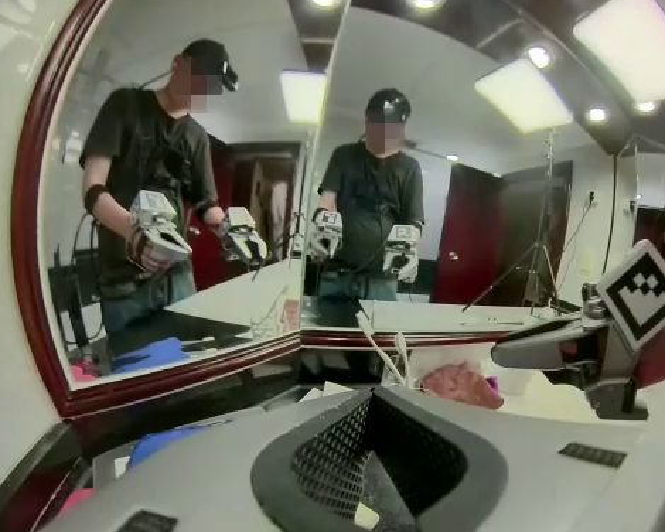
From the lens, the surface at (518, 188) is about one thousand five hundred fifty-three millimetres away.
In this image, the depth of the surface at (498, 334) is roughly four hundred twenty millimetres.
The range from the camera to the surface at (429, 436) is fifty-six millimetres.
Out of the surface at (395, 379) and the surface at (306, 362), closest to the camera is the surface at (395, 379).
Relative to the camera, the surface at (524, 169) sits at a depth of one thousand four hundred seventy-eight millimetres.
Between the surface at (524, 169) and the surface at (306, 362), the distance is two thousand four hundred forty-seven millimetres.
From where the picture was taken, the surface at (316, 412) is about eighty millimetres away.
